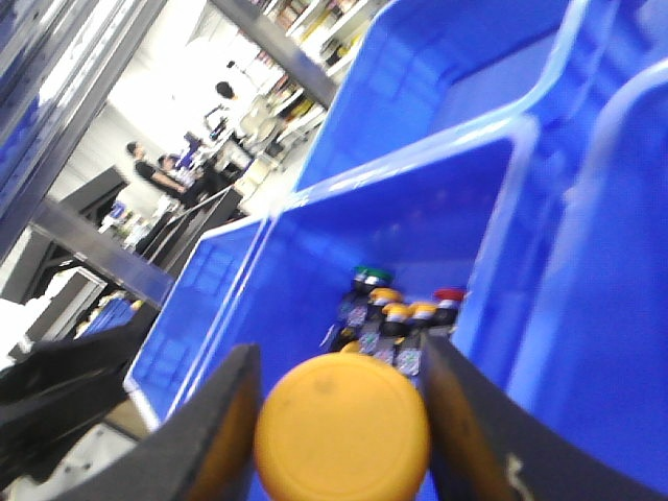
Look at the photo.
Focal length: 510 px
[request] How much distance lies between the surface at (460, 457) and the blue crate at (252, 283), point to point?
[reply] The distance from the surface at (460, 457) to the blue crate at (252, 283) is 55.9 cm.
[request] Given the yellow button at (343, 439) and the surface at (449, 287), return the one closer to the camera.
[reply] Weighing the yellow button at (343, 439) against the surface at (449, 287) for camera distance, the nearer is the yellow button at (343, 439).
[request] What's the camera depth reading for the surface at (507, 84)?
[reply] From where the picture was taken, the surface at (507, 84) is about 64.9 cm away.
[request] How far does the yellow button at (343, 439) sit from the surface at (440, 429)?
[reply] The actual distance between the surface at (440, 429) and the yellow button at (343, 439) is close to 1.9 cm.
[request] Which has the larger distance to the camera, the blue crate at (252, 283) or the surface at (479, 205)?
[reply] Of the blue crate at (252, 283) and the surface at (479, 205), the one with the larger depth is the blue crate at (252, 283).
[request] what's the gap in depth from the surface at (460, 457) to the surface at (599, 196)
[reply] The surface at (599, 196) is more remote from the camera than the surface at (460, 457) by 15.4 cm.
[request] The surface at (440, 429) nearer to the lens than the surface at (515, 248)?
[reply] Yes.
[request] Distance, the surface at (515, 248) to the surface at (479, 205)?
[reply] The straight-line distance between the surface at (515, 248) and the surface at (479, 205) is 17.1 cm.
